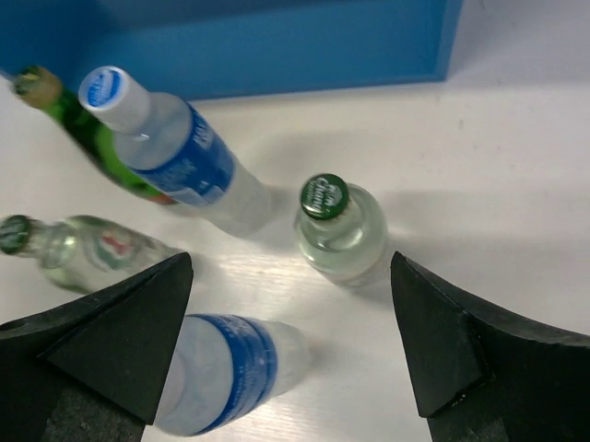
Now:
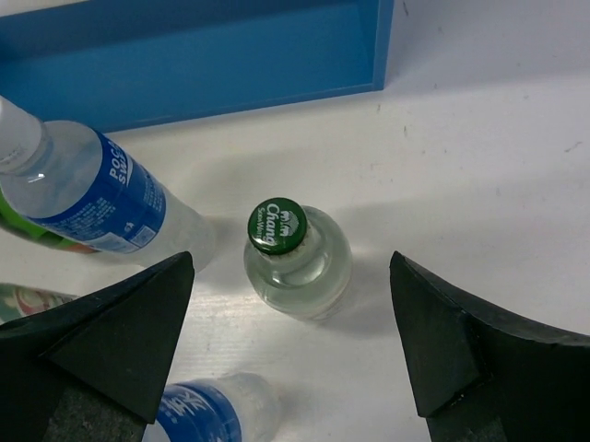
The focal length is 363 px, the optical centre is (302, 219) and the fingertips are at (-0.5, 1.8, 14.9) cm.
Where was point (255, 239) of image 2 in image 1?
[305, 206]
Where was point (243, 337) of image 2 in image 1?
[285, 293]
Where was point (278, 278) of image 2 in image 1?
[322, 243]
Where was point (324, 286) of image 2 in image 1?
[359, 255]
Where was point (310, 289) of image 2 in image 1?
[346, 255]
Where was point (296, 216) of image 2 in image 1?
[341, 190]
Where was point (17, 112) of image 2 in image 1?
[135, 87]
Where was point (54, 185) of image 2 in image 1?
[154, 145]
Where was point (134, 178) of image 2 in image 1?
[211, 144]
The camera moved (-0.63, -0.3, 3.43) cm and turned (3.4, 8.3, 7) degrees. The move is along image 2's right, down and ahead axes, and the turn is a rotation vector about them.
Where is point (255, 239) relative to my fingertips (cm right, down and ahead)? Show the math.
Match in image 1: (305, 206)
Lens distortion: small, but the point shifts too little to triangulate reliably
Estimated depth: about 15.6 cm
Right of the camera = (x - centre x) * depth / focal length = (255 - 302) * 15.6 / 363 = -2.0 cm
Down from the camera = (y - centre y) * depth / focal length = (239 - 219) * 15.6 / 363 = 0.9 cm
Offset = (right, down, depth) - fingertips = (-2.0, 0.9, 15.6) - (-0.5, 1.8, 14.9) = (-1.5, -0.9, 0.7) cm
Between the fingers? maybe
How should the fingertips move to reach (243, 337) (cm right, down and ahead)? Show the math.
Match in image 1: (285, 293)
Lens distortion: small
With the camera's turn undone = (285, 293) rotated by (-3.4, -8.3, -7) degrees = (242, 322)
Disparity in y = 322 - 337 = -15 px
Pixels from centre = 322 - 219 = 103 px
Depth = (focal length * move down - pixels from centre * move ahead) / disparity = (363 * (-0.3) - 103 * 3.43) / (-15) = (-108.9 - 353.29) / (-15) = -462.19 / (-15) = 30.8 cm
Right of the camera = (x - centre x) * depth / focal length = (243 - 302) * 30.8 / 363 = -5.0 cm
Down from the camera = (y - centre y) * depth / focal length = (337 - 219) * 30.8 / 363 = 10.0 cm
Offset = (right, down, depth) - fingertips = (-5.0, 10.0, 30.8) - (-0.5, 1.8, 14.9) = (-4.5, 8.2, 15.9) cm
Between the fingers? no
